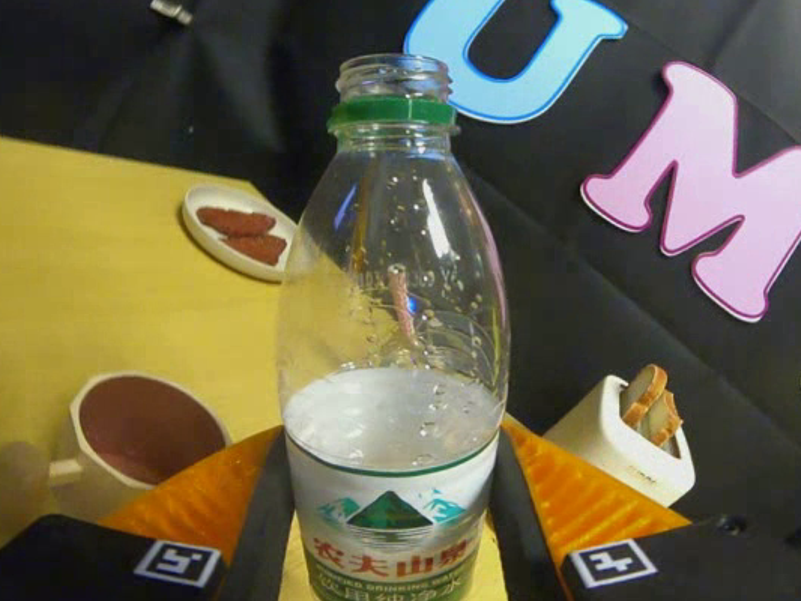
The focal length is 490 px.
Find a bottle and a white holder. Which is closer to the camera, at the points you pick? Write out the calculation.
Bottle: at (394, 349), depth ≈ 10.1 cm
White holder: at (627, 431), depth ≈ 32.3 cm
Compare the depths: 10.1 < 32.3
Closer: bottle
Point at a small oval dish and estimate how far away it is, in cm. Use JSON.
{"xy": [238, 229], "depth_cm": 64.6}
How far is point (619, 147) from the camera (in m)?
0.623
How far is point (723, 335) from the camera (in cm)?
55.4
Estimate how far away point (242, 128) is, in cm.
89.3
